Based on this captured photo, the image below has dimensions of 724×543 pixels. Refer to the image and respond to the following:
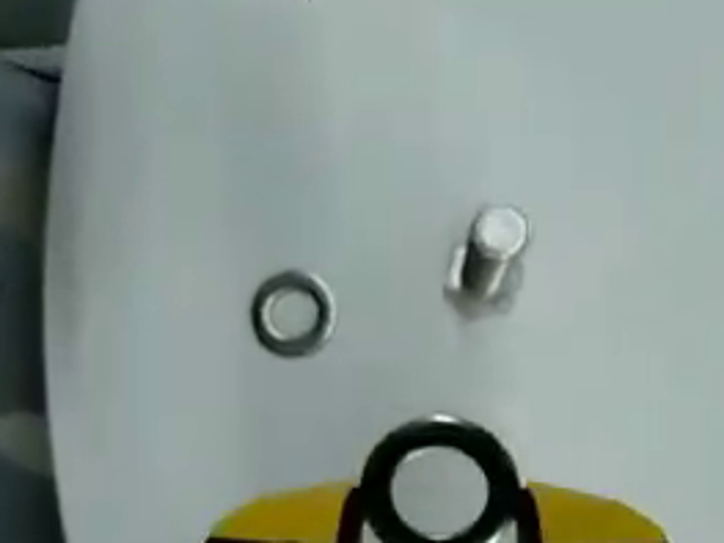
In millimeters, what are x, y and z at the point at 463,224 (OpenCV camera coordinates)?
(43, -20, 246)

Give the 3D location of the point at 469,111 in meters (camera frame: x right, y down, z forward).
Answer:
(0.049, -0.074, 0.259)

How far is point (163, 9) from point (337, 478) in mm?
265

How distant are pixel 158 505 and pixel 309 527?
17.4cm

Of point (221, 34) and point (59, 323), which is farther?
point (221, 34)

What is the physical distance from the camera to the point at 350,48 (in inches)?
10.85

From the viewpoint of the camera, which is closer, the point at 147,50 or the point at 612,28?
the point at 612,28

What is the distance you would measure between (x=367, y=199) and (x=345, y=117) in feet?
0.142

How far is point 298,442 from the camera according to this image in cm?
23.1

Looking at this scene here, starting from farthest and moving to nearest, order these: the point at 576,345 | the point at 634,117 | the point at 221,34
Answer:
the point at 221,34, the point at 634,117, the point at 576,345

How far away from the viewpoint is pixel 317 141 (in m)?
0.264

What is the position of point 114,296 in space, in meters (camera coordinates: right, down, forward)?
(-0.117, 0.013, 0.258)

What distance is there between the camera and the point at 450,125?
0.259 metres

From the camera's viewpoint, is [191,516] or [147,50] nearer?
[191,516]

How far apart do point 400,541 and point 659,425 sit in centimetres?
14.5

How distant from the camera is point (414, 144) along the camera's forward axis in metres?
0.258

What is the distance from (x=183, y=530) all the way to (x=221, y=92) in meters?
0.207

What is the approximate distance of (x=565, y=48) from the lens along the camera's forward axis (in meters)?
0.263

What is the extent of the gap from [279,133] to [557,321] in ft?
0.497

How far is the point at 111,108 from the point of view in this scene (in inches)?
11.23

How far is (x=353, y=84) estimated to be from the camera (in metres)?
0.270

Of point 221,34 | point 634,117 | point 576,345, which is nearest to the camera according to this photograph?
point 576,345

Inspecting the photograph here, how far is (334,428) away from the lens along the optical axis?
0.758 ft
